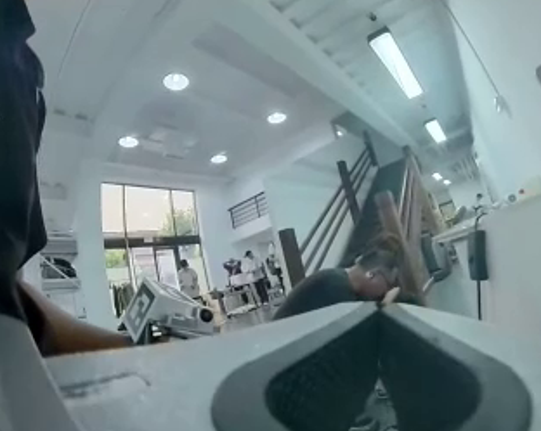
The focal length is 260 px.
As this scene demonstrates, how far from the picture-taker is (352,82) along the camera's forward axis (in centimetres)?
252.2

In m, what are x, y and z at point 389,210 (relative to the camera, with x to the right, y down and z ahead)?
(1.131, -0.031, 2.389)

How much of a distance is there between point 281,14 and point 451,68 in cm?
217.8

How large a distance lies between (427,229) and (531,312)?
3.650 m

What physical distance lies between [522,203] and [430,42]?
110.17 inches

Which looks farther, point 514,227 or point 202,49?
point 202,49

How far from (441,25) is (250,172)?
353.9 centimetres

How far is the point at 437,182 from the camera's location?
3.315m

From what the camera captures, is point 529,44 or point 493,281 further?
point 529,44

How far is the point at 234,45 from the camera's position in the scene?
7.290 ft

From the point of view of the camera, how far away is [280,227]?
3472 mm

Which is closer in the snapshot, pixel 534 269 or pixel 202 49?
pixel 534 269

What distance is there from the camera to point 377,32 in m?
1.580

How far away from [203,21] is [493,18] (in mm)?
1671

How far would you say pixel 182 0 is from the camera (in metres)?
1.362

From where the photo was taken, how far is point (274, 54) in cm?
189.4

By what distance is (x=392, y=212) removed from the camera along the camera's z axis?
2.361 meters

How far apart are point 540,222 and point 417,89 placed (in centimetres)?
281.0

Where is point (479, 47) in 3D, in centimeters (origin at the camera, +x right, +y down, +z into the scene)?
(110.6, -97.2, 97.1)

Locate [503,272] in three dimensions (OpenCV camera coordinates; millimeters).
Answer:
(223, 68, 193)

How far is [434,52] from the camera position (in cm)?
209.0

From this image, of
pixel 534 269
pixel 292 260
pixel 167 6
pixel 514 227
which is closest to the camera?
pixel 534 269

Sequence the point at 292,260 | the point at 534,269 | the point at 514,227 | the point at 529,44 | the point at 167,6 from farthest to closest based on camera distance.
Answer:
the point at 292,260
the point at 167,6
the point at 529,44
the point at 514,227
the point at 534,269
